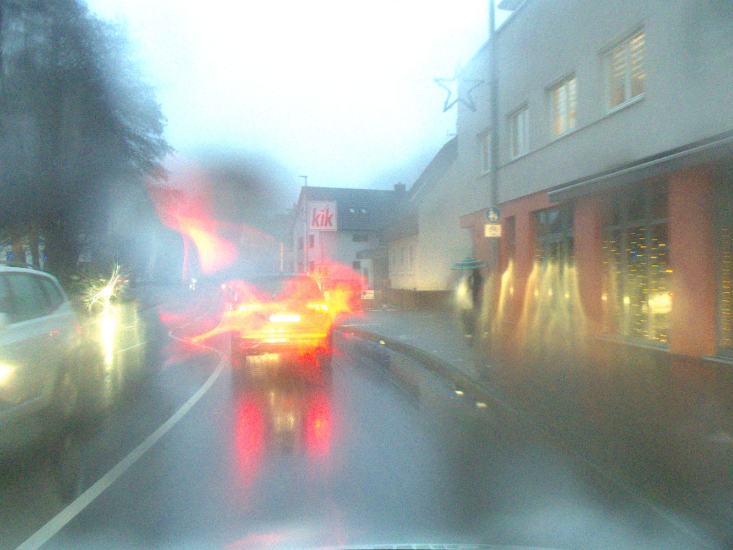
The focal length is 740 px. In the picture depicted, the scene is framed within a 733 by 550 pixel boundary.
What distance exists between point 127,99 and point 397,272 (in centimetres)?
1702

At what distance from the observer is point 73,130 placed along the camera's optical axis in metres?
33.9

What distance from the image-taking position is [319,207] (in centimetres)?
5143

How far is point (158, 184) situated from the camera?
132 feet

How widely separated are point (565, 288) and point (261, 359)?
810 cm

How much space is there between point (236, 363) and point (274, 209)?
8.33ft

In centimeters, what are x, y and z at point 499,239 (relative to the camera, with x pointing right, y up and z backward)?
(327, 83, -1808)

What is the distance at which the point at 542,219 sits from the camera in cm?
1928

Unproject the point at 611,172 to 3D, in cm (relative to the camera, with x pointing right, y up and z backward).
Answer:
(468, 187, -1394)

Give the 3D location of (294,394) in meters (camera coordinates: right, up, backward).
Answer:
(-1.20, -1.91, -12.48)

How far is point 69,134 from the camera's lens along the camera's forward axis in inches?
1335

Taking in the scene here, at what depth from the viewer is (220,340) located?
486 inches

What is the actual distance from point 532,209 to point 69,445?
13838mm

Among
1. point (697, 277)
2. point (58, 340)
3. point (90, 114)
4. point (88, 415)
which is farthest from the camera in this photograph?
point (90, 114)

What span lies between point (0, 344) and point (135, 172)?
35.0 m

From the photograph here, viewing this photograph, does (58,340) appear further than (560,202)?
No

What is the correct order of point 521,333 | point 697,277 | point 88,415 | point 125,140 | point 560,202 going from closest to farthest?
1. point 88,415
2. point 697,277
3. point 560,202
4. point 521,333
5. point 125,140

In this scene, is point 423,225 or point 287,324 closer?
point 287,324

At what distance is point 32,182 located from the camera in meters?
32.6

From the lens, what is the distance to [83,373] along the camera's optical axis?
8.11 meters

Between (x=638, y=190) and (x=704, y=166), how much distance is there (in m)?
2.46

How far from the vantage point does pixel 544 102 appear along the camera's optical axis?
58.9ft

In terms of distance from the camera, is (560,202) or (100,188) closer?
(560,202)
